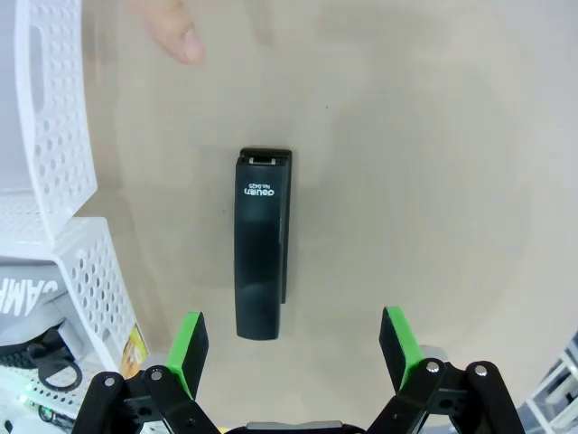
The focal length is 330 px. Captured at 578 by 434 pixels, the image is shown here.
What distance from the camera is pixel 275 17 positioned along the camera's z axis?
0.546ft

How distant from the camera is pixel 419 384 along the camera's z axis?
0.288 feet

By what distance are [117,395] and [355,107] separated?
0.616 feet

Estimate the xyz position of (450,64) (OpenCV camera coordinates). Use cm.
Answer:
(10.0, -9.9, 17.2)

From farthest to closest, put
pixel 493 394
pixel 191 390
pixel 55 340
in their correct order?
pixel 55 340
pixel 191 390
pixel 493 394

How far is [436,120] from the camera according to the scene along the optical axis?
188 millimetres

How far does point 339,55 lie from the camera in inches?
6.89

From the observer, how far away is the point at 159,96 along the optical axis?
0.620 ft

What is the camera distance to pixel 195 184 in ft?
0.705

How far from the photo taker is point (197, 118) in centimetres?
19.5

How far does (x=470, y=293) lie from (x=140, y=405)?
25.9 cm

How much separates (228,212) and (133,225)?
0.255 ft

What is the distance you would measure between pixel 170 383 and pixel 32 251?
142 millimetres

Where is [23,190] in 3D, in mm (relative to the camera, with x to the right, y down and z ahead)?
(-233, -28, 218)

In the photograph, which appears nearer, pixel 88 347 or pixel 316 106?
pixel 316 106

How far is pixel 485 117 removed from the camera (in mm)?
184

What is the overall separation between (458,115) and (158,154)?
0.200 meters

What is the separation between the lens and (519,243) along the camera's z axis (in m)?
0.224

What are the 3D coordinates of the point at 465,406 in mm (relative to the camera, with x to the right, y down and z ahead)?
(58, 60, 85)

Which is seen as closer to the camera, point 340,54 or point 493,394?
point 493,394

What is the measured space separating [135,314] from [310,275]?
16.5cm

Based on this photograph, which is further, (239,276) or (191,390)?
(239,276)

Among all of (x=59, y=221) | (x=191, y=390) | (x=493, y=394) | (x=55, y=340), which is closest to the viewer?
(x=493, y=394)
